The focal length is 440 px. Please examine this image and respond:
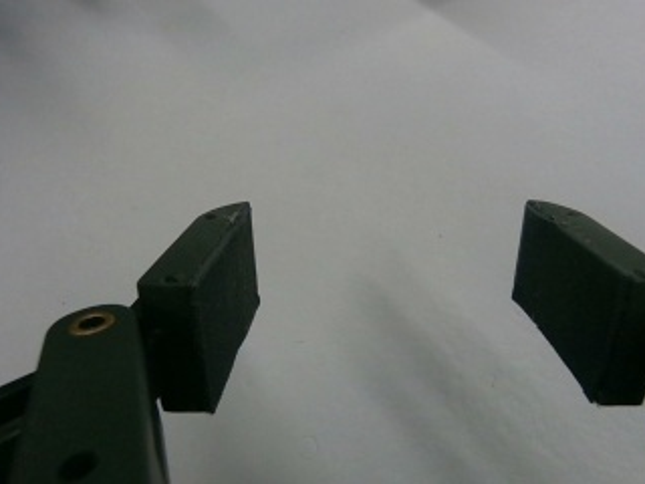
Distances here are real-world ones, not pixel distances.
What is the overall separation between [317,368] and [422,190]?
0.277 ft

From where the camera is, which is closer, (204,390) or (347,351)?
(204,390)

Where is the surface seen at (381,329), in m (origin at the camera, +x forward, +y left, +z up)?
(0.155, -0.021, -0.031)

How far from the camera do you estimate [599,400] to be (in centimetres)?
7.5

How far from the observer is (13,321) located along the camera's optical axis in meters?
0.17

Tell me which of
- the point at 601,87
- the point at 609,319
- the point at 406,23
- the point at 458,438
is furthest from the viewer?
the point at 406,23

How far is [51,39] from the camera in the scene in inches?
10.36

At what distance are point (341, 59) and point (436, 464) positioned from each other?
0.19 metres

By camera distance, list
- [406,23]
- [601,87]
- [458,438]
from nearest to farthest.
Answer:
[458,438] < [601,87] < [406,23]

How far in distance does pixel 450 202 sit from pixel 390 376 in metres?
0.08

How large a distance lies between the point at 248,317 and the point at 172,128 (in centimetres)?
14.6

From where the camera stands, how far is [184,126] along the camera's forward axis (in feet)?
0.71

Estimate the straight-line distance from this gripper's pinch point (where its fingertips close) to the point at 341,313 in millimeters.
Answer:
54

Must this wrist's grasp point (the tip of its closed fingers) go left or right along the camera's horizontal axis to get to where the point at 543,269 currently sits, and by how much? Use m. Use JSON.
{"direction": "right", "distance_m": 0.030}

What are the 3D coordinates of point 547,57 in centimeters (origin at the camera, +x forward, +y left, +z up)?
(21.4, -11.5, 9.4)

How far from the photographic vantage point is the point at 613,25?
0.726ft

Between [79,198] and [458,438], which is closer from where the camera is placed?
[458,438]

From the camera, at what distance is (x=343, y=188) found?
7.39 inches

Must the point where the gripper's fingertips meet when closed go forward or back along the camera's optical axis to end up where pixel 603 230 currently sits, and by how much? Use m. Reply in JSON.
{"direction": "back", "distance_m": 0.029}

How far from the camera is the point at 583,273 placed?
0.08 metres

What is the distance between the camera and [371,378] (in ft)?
0.48

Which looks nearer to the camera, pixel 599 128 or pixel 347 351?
pixel 347 351

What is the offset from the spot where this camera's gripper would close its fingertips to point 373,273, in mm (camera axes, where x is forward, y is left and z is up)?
(55, -2, -5)

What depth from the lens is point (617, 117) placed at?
19.0 cm

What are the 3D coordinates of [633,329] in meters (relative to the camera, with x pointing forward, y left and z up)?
(0.069, -0.052, -0.015)

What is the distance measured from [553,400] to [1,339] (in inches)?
7.78

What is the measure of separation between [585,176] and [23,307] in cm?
23.3
